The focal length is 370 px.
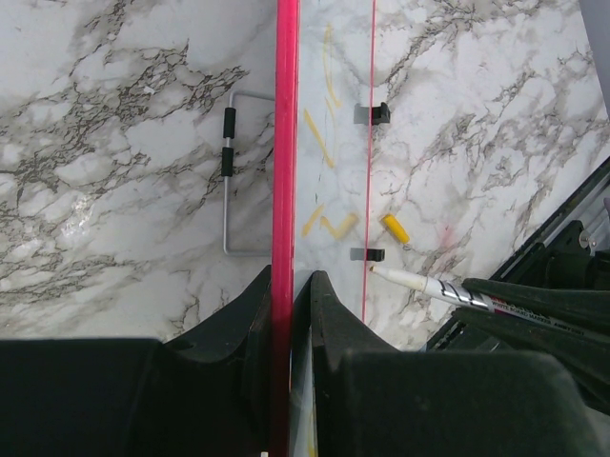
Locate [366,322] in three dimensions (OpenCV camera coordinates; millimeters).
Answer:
(68, 103, 429)

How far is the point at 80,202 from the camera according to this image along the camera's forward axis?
0.294m

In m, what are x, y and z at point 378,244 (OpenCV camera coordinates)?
(0.082, 0.013, 0.429)

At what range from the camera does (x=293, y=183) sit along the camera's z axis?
0.105 m

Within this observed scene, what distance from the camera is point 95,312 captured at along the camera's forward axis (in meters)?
0.304

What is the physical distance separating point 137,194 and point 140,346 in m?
0.306

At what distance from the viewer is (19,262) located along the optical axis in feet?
0.916

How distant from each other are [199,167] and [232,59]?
0.104 m

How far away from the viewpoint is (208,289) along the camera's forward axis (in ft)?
1.128

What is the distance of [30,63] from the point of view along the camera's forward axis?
27.5 cm

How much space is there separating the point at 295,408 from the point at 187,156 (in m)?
0.272

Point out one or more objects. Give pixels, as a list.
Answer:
- wire stand (228,171)

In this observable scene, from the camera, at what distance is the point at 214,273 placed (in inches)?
13.61

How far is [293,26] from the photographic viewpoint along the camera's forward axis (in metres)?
0.102

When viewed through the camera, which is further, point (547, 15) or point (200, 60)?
point (547, 15)

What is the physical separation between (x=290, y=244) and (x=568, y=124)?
0.657 meters

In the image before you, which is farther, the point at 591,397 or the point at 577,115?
the point at 577,115
